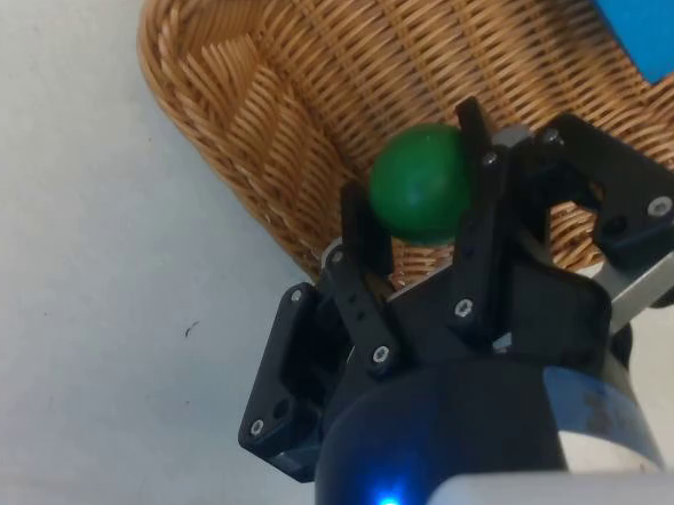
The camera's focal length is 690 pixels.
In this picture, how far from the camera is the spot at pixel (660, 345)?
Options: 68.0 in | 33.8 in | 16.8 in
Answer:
16.8 in
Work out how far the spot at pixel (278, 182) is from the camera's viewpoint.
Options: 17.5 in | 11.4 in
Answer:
11.4 in
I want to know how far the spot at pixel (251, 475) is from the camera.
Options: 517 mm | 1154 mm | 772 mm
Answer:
517 mm
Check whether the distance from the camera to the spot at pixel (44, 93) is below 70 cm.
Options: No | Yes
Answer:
Yes
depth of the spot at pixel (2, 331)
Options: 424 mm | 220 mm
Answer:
424 mm
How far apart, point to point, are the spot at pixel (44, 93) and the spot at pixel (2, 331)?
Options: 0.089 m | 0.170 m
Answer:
0.170 m
